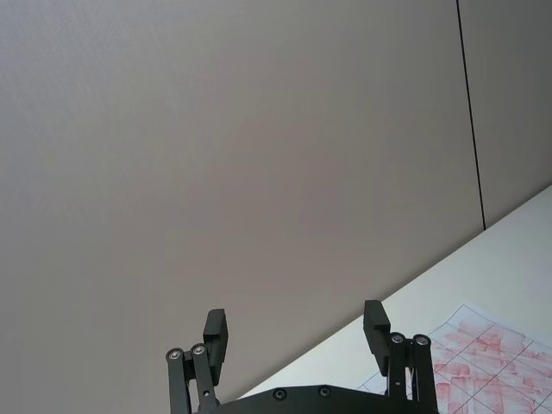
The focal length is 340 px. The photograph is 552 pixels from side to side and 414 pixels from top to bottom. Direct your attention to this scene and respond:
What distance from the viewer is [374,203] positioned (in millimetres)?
430

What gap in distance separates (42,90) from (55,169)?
0.197 feet

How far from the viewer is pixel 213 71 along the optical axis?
0.314m

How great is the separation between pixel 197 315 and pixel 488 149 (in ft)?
1.607

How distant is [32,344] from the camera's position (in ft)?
0.916

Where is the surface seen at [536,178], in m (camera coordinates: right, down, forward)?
(0.466, -0.043, 0.604)

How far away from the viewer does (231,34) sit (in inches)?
12.46

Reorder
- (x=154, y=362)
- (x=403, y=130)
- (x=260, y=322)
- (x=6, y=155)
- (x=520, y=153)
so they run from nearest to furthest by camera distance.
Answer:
(x=6, y=155) < (x=154, y=362) < (x=260, y=322) < (x=403, y=130) < (x=520, y=153)

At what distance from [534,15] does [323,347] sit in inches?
23.40

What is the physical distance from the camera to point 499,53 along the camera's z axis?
504mm

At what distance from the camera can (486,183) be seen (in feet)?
1.758

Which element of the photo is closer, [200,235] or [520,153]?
[200,235]

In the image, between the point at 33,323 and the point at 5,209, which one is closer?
the point at 5,209

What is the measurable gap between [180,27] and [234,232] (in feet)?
0.641

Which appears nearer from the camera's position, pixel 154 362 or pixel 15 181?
pixel 15 181

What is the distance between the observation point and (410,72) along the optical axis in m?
0.426

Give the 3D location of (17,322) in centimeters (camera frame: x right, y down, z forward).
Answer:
(-21.0, 9.7, 27.2)

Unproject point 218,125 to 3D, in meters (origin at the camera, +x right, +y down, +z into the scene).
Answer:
(-0.056, -0.073, 0.324)

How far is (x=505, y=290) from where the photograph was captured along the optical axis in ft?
1.334

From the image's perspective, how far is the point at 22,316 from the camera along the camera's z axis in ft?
0.895

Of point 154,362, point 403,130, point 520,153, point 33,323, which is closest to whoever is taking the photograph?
point 33,323

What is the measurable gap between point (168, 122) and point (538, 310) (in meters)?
0.432

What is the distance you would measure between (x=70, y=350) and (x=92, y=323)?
0.028 metres
